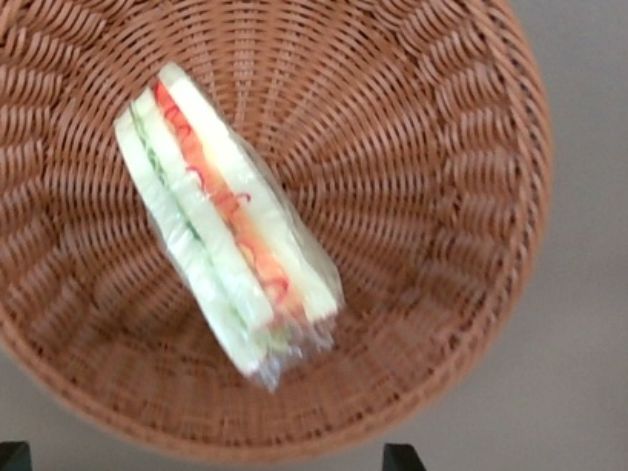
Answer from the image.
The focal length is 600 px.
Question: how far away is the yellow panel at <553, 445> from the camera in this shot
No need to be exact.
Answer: can't see any yellow panel

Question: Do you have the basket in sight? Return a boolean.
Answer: true

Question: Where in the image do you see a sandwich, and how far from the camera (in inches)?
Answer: <221, 226>, 10 inches

